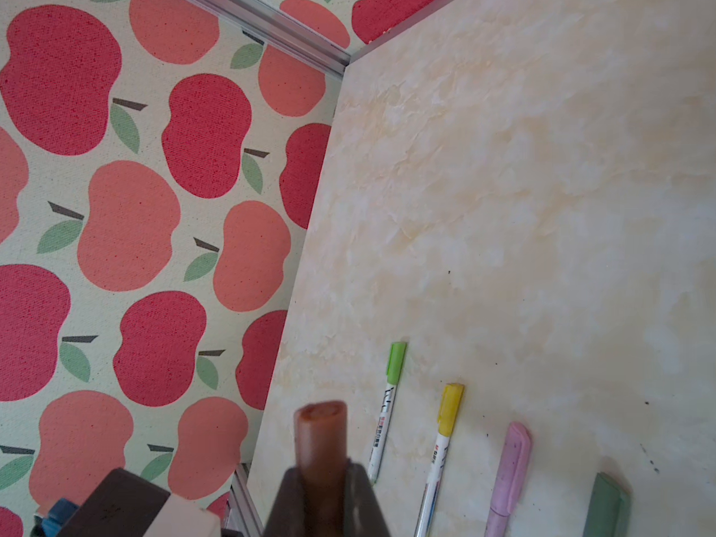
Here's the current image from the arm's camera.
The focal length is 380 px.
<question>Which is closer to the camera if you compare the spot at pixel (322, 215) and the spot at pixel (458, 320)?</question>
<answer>The spot at pixel (458, 320)</answer>
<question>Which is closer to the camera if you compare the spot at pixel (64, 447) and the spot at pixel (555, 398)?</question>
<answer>The spot at pixel (555, 398)</answer>
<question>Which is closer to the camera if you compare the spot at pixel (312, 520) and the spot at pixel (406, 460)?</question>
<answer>The spot at pixel (312, 520)</answer>
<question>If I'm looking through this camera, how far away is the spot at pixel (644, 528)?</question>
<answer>Roughly 8.7 inches</answer>
